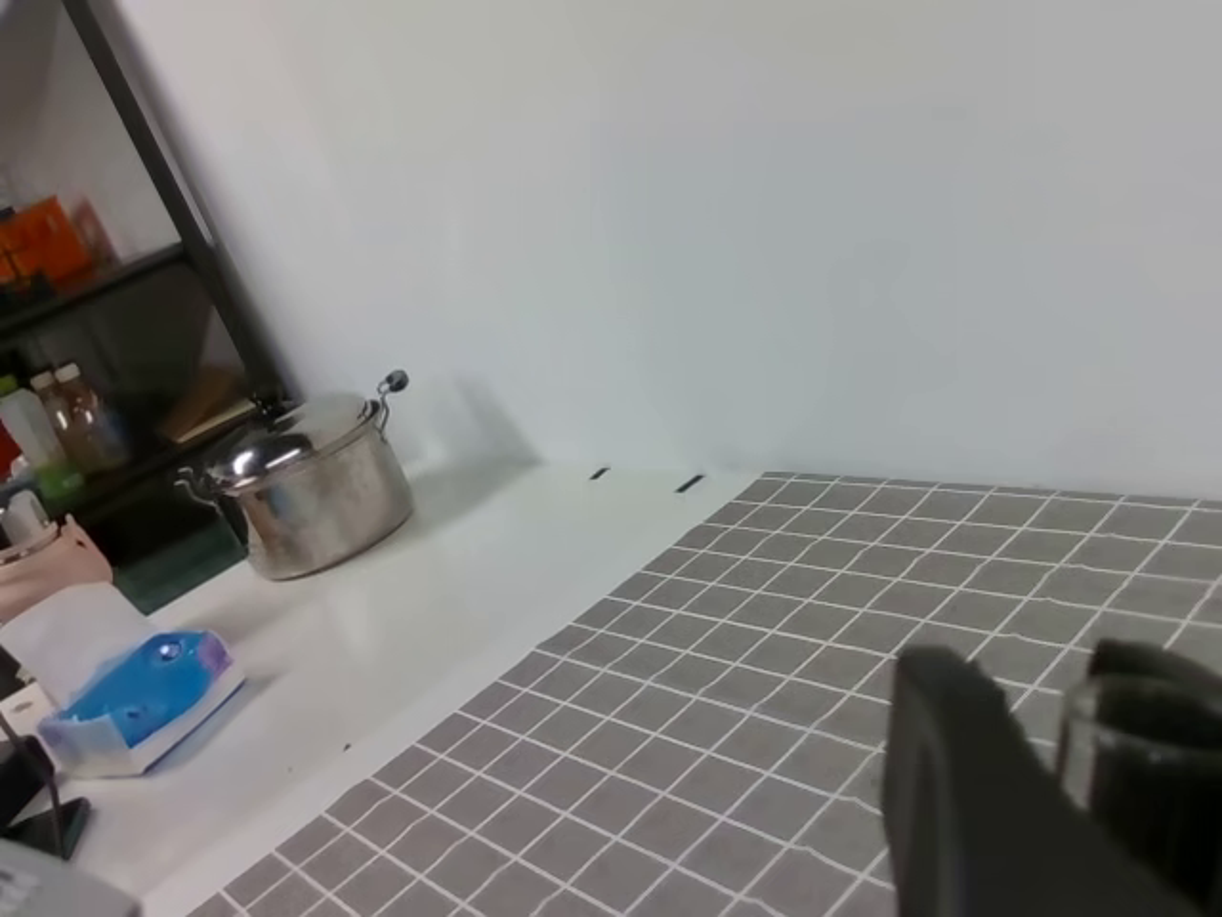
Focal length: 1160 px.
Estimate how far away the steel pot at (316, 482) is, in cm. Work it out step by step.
True size: about 17.7 cm
Edge pixels: (287, 413), (342, 560)
Size in the image = sqrt((342 - 287)^2 + (560 - 413)^2) = 157 px
Distance = focal length * true size / size in the image = 1160 * 17.7 / 157 = 130.8 cm
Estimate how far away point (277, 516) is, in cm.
124.1
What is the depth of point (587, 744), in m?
0.731
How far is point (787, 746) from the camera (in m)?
0.657
